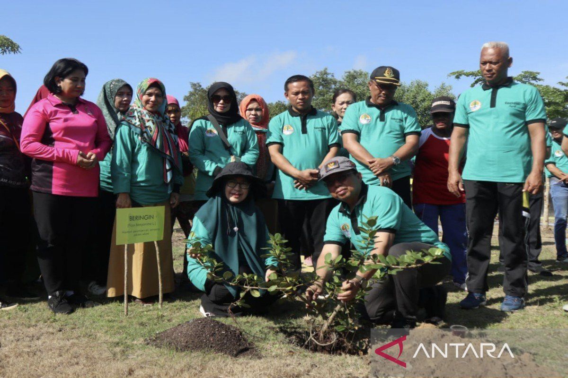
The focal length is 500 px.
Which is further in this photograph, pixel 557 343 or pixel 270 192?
pixel 270 192

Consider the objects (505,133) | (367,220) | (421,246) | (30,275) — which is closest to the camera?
(367,220)

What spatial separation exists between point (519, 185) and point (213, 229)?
272 cm

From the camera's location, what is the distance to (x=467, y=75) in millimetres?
23875

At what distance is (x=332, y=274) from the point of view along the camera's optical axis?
3.54m

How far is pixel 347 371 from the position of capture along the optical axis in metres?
3.09

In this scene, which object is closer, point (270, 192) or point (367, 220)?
point (367, 220)

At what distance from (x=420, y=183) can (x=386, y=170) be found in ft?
3.72

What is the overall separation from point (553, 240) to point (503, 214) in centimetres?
656

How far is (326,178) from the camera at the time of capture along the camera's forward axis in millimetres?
3662

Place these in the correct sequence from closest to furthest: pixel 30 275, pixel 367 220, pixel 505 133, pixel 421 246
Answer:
pixel 367 220 → pixel 421 246 → pixel 505 133 → pixel 30 275

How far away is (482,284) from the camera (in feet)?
15.1

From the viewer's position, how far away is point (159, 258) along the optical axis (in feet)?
15.5

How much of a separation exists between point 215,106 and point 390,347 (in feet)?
10.3

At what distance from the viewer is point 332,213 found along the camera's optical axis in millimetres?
4008

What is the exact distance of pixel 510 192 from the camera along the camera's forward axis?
442 centimetres

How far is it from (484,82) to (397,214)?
1861mm

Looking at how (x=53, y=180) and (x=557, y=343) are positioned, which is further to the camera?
(x=53, y=180)

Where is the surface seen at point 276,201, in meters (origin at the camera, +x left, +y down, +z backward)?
(0.09, 0.15, -5.81)

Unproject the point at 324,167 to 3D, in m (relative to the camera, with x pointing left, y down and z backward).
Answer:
(-0.30, -0.16, -3.66)

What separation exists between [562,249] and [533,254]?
857 millimetres

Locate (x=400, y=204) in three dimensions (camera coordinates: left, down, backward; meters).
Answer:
(-0.87, 0.12, -3.75)

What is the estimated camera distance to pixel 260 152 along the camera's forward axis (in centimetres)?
581
